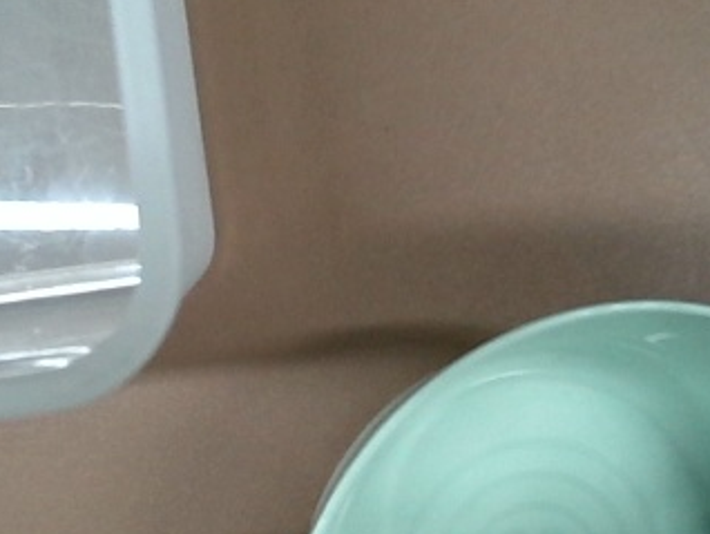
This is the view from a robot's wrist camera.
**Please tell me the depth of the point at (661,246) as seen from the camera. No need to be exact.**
The point at (661,246) sits about 19 centimetres away.

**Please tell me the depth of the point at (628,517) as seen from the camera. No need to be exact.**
The point at (628,517) sits about 18 centimetres away.

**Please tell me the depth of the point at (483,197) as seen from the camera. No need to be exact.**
The point at (483,197) sits about 19 centimetres away.

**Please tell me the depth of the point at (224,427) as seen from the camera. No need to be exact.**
The point at (224,427) sits about 18 centimetres away.

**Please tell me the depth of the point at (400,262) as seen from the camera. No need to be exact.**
The point at (400,262) sits about 18 centimetres away.

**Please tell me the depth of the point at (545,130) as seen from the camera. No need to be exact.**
The point at (545,130) sits about 19 centimetres away.

